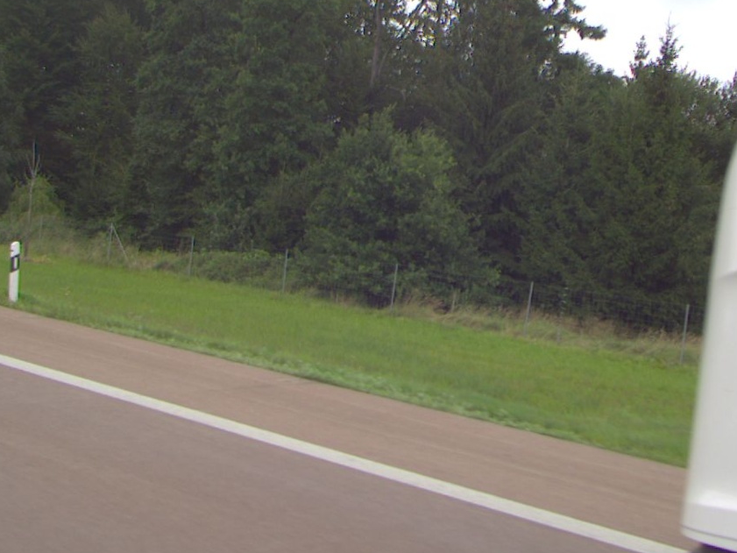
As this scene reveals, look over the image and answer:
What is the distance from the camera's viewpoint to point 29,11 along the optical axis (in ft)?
222

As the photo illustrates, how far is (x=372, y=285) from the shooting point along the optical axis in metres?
35.7

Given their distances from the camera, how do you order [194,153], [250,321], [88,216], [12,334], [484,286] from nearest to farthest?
[12,334] → [250,321] → [484,286] → [194,153] → [88,216]

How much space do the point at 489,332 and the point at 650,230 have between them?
37.7 ft

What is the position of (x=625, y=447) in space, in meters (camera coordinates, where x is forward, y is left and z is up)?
(8.63, -2.61, -1.67)

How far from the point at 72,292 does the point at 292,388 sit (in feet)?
56.7

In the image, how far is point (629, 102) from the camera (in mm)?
44409

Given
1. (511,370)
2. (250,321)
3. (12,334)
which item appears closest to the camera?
(12,334)

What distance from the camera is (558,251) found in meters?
37.2

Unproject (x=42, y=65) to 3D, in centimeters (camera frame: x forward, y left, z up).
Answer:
(6722, 2464, 1551)

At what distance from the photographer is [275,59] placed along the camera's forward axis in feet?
152

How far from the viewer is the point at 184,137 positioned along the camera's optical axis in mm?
52810

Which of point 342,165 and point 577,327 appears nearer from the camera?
point 577,327

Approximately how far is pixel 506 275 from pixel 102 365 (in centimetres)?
3257

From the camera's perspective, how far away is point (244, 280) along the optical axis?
1554 inches

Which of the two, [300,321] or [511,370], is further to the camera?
[300,321]

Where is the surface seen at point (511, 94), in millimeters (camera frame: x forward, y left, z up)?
(44175, -7441, 9081)

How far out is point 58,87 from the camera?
73.2 metres

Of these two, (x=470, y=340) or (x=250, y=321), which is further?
(x=470, y=340)

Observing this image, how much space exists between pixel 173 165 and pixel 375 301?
82.6 feet

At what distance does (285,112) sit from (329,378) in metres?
39.6

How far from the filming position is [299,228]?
4495cm

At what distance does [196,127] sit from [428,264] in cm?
2416
